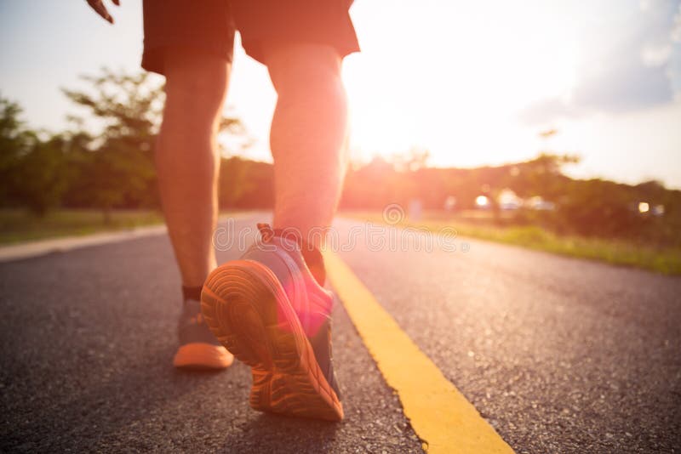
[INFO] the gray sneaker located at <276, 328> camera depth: 55 cm
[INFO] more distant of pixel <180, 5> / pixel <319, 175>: pixel <180, 5>
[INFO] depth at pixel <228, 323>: 57 cm
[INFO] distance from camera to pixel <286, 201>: 65 cm
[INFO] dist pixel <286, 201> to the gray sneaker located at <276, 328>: 19 cm
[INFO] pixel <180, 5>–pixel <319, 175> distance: 41 cm
